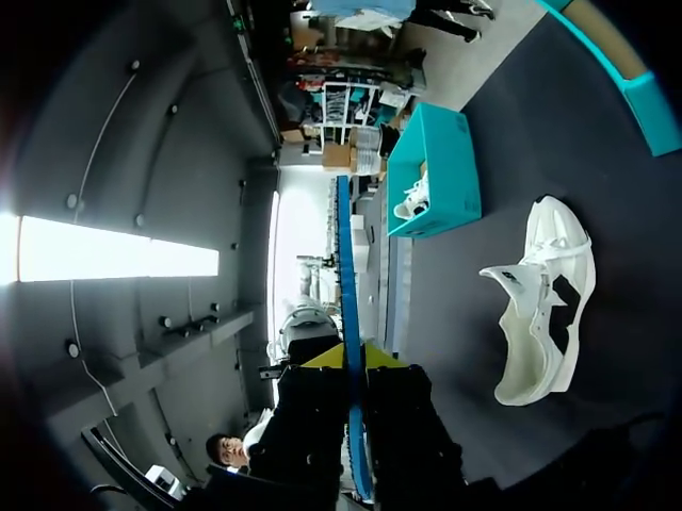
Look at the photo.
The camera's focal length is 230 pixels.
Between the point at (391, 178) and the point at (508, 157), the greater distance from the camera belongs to the point at (391, 178).
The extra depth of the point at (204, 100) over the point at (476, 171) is 6.0 feet.
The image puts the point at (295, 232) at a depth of 15.9 feet.
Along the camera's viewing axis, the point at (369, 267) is 6.6 feet out.
